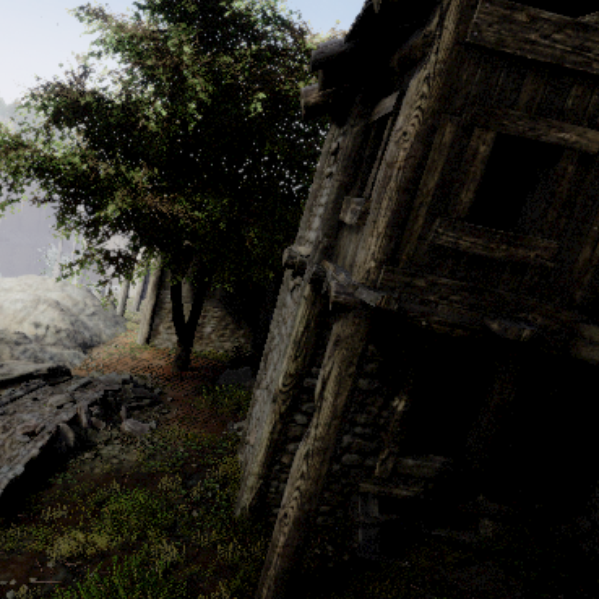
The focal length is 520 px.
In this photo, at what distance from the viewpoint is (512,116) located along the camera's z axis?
5.59 meters

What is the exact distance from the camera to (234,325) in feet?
79.2

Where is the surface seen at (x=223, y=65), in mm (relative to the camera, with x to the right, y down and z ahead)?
(-2009, -5890, 13626)

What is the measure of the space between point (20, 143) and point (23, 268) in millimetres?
51312

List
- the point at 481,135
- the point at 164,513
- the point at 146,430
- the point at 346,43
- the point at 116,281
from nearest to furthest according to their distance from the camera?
the point at 481,135
the point at 346,43
the point at 164,513
the point at 146,430
the point at 116,281

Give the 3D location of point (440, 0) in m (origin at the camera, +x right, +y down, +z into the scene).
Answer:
(1.33, -2.86, 5.43)

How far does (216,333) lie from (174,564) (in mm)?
17365

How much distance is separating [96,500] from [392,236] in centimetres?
684

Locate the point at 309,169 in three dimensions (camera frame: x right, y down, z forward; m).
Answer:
(0.22, -3.95, 16.53)

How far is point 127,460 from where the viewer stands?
34.6 feet

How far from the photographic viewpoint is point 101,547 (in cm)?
713

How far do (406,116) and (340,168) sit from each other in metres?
2.21

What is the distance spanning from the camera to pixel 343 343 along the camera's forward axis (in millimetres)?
5769

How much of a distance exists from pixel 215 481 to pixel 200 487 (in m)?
0.31

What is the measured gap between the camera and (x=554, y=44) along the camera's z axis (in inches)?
216

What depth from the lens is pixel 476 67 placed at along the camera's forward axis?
5.52m

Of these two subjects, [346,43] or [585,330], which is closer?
[585,330]

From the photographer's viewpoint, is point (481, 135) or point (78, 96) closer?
point (481, 135)

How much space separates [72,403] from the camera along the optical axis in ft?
40.1

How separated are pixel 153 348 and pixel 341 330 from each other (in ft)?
62.5

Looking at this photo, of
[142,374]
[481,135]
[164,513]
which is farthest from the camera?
[142,374]

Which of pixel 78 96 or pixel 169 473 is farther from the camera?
pixel 78 96

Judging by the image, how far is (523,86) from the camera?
561 cm
